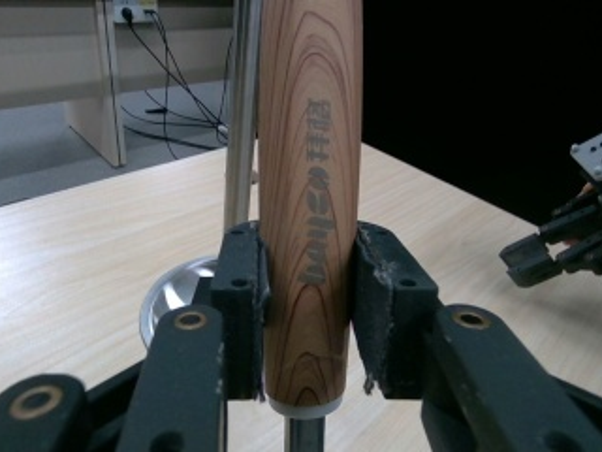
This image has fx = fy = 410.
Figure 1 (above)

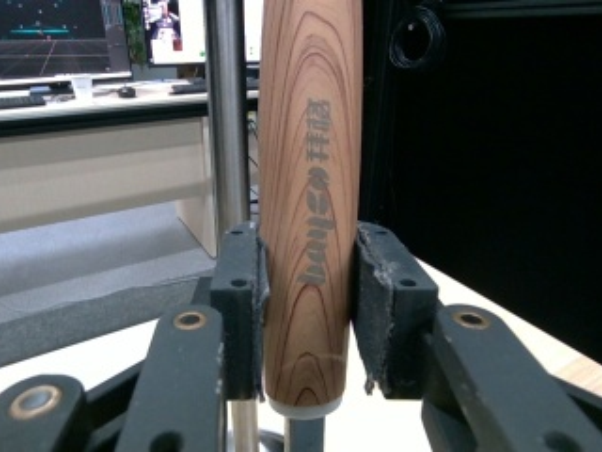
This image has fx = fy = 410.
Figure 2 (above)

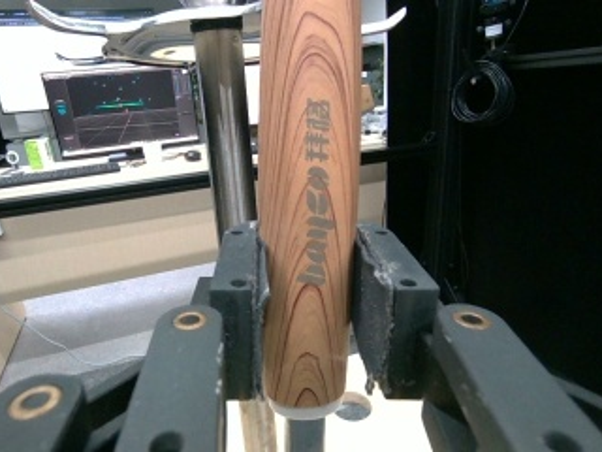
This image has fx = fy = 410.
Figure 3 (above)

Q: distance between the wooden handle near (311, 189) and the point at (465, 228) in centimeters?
151.7 cm
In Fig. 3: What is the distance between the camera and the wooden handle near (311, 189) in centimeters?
9.2 cm
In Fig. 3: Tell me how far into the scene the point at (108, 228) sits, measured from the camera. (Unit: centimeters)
155.3 cm
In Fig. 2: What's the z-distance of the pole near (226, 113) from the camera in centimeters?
18.7 cm
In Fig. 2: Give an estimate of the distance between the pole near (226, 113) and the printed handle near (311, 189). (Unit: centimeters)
11.1 cm
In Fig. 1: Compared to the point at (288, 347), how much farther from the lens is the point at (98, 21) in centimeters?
136.1 cm
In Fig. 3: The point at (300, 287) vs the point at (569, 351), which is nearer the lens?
the point at (300, 287)
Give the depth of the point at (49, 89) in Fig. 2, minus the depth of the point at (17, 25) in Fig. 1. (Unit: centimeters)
35.2 cm
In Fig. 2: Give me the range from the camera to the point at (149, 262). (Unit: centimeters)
197.1 cm
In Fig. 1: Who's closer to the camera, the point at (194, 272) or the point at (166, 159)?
the point at (194, 272)
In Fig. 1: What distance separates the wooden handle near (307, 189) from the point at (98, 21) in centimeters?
173.1 cm
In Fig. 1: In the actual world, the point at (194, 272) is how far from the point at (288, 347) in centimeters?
30.1 cm
